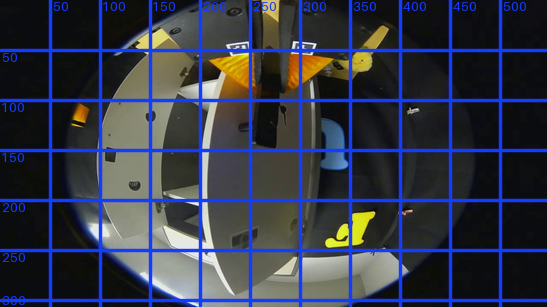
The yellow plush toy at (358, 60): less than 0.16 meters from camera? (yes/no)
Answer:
no
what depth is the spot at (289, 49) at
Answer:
0.061 meters
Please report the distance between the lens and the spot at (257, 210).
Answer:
0.154 meters
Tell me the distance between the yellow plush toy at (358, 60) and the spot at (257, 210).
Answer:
0.706 meters
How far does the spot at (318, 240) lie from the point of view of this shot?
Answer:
0.651 meters
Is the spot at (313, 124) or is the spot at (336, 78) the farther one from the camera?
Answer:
the spot at (336, 78)
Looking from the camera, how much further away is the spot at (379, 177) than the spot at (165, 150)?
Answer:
0.224 meters
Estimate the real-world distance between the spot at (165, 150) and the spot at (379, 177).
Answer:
1.083 meters
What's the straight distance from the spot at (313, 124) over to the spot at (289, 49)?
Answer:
0.279 meters
